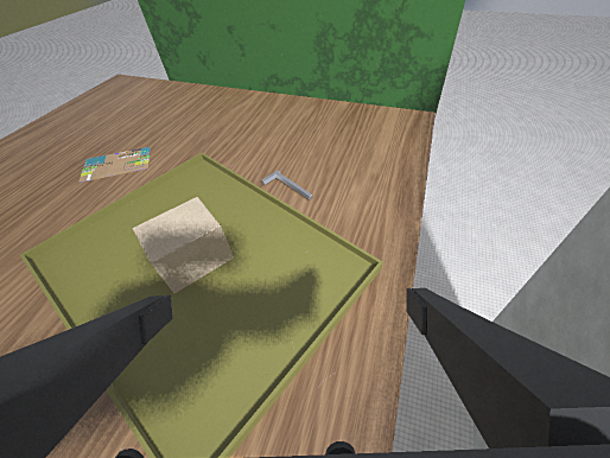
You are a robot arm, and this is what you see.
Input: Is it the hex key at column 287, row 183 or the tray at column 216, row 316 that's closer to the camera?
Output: the tray
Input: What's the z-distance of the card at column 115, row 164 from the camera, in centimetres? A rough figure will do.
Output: about 44 cm
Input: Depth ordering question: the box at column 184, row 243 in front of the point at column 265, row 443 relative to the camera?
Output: no
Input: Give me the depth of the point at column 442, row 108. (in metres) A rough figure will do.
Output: about 2.01 m
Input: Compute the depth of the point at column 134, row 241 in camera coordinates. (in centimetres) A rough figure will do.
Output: about 34 cm
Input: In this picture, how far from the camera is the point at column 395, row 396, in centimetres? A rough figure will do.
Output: about 23 cm
